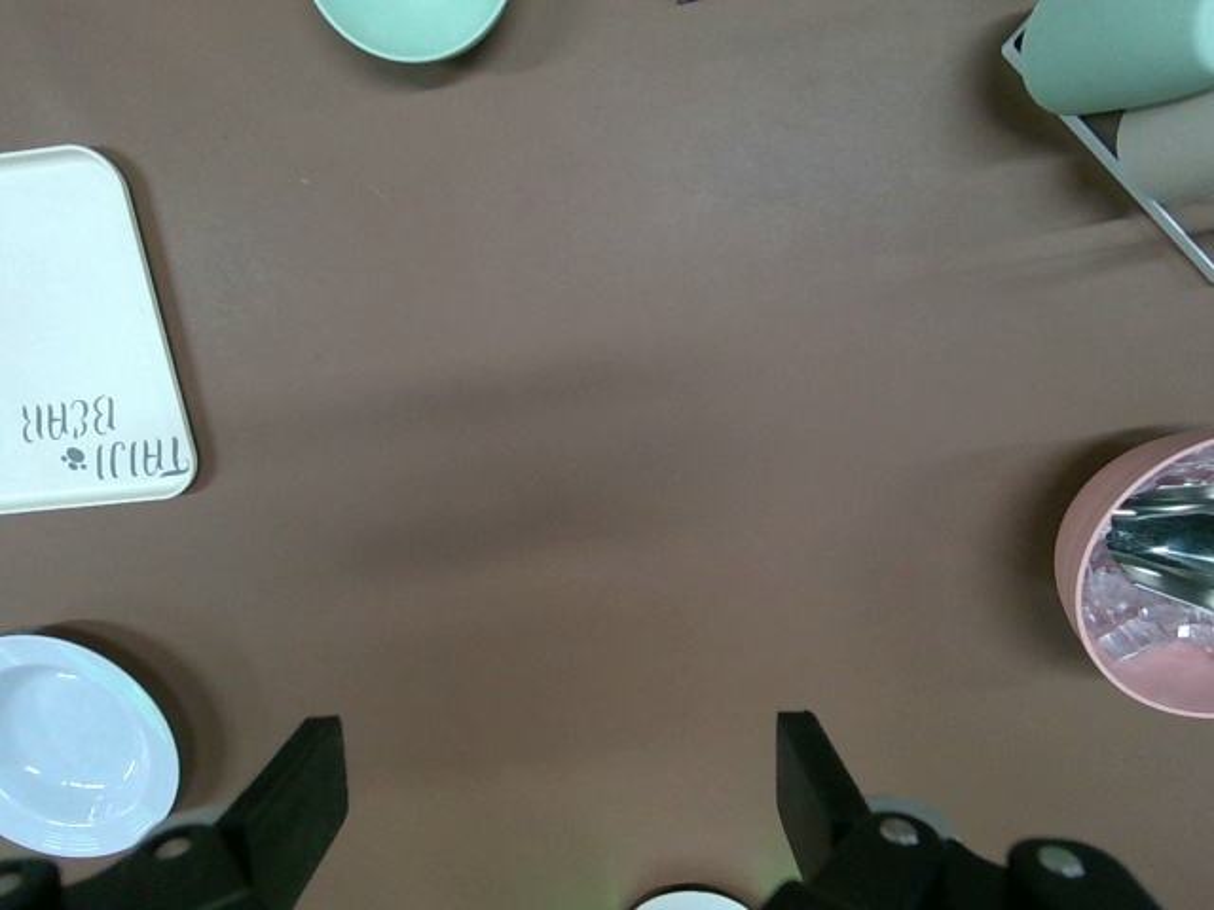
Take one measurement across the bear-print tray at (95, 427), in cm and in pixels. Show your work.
True size ~ 27.1 cm
Edges: (97, 154), (97, 505)
Apparent size = 505 - 154 = 351 px
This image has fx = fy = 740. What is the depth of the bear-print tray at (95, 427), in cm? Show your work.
Depth = focal length * true size / apparent size = 740 * 27.1 / 351 = 57.1 cm
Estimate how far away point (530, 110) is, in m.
0.500
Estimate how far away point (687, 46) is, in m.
0.483
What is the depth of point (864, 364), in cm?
52.9
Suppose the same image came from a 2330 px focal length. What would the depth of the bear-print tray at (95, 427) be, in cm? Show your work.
Depth = focal length * true size / apparent size = 2330 * 27.1 / 351 = 179.9 cm
